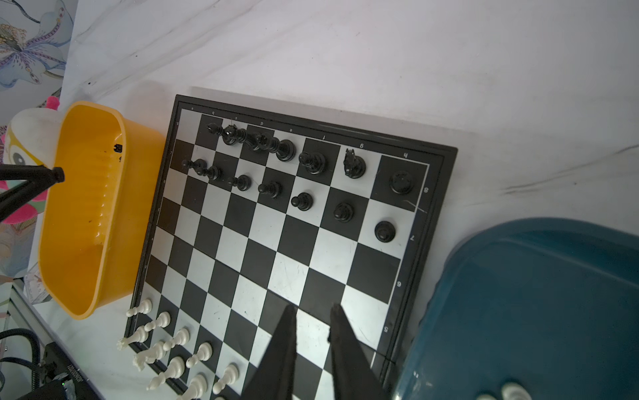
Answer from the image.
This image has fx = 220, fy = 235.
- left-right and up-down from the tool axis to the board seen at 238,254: left by 7.4 cm; down by 7.5 cm
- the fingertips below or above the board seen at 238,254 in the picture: below
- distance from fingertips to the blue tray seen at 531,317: 16.8 cm
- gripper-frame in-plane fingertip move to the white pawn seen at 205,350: left by 11.1 cm; down by 16.3 cm
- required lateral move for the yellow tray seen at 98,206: left
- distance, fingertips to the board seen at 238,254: 16.0 cm
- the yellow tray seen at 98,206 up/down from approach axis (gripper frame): down by 9.8 cm
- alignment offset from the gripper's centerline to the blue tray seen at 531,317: right by 15.4 cm; down by 5.6 cm
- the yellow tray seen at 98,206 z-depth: 36.2 cm
